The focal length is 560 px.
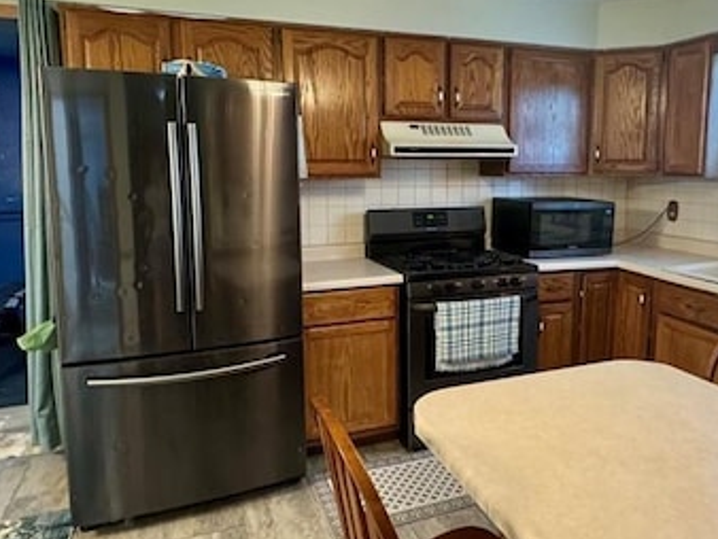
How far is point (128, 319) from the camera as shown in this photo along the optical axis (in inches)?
86.5

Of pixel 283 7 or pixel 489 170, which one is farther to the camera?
pixel 489 170

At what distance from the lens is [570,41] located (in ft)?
10.3

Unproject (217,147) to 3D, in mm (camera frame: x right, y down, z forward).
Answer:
(-536, -477, 2179)

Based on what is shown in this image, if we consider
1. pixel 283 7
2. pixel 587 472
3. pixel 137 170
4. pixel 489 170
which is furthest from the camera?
pixel 489 170

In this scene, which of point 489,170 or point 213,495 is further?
point 489,170

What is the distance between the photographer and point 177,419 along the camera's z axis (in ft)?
7.55

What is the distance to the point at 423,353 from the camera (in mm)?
2743

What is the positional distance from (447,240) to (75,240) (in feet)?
6.56

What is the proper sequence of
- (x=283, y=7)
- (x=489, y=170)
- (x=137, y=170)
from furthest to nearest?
(x=489, y=170) > (x=283, y=7) > (x=137, y=170)

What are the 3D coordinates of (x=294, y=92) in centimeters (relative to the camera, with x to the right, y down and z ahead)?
(-26, -73, 227)

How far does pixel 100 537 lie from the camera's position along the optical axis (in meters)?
2.27

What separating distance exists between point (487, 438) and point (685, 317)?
78.2 inches

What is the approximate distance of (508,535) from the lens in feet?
2.96

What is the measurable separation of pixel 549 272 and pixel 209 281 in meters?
1.77

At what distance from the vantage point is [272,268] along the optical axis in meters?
2.35

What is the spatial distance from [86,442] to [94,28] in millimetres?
1760

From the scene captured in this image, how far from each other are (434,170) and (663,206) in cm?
150

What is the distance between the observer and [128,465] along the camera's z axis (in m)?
2.28

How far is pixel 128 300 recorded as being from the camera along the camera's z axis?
2182mm

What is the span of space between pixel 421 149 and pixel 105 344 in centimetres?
170

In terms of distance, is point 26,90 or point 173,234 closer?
point 173,234

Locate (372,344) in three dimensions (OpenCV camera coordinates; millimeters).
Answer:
(80, 364, 2739)
